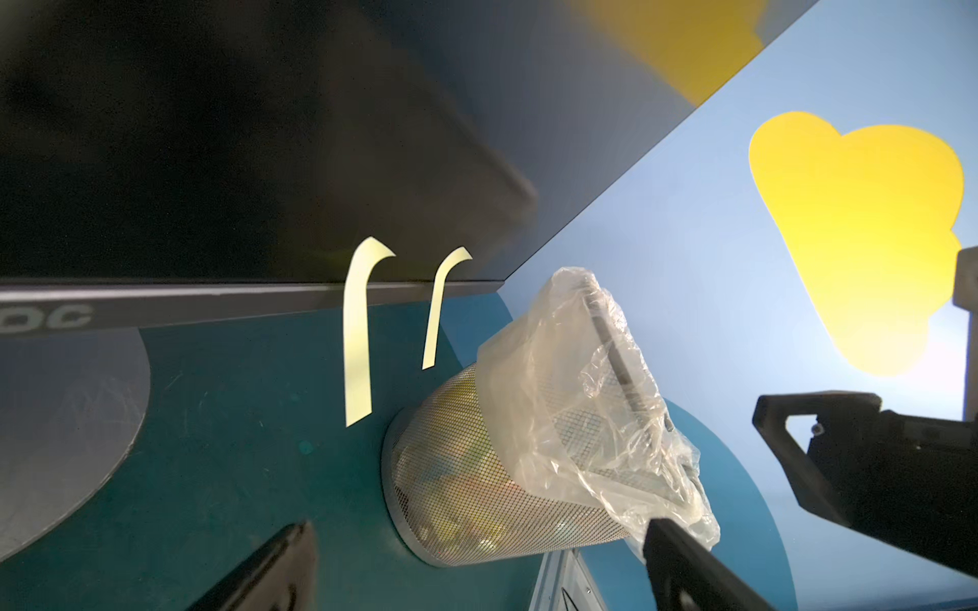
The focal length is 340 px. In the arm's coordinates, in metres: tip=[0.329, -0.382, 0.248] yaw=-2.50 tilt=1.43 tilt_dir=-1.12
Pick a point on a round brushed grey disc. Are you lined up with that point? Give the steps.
Round brushed grey disc: pixel (97, 363)
Spot straight below the gripper: below the picture
Offset right in the picture ~ -0.105 m
Offset up in the picture ~ 0.107 m
Picture right, in the arm's axes = (cos(yaw), sin(yaw)) = (cos(-2.50), sin(-2.50)) = (-0.801, -0.598)
Picture up, in the arm's axes = (-sin(yaw), cos(yaw)) = (0.598, -0.801)
Move = offset right * picture right + offset up * picture up = -0.105 * (-0.801, -0.598) + 0.107 * (0.598, -0.801) = (0.148, -0.023) m
Target = tip + move = (0.329, -0.382) + (0.148, -0.023) = (0.477, -0.405) m
Length of the move = sqrt(0.148**2 + (-0.023)**2) = 0.150 m
Lined up (within 0.02 m)? 0.150 >= 0.02, so no
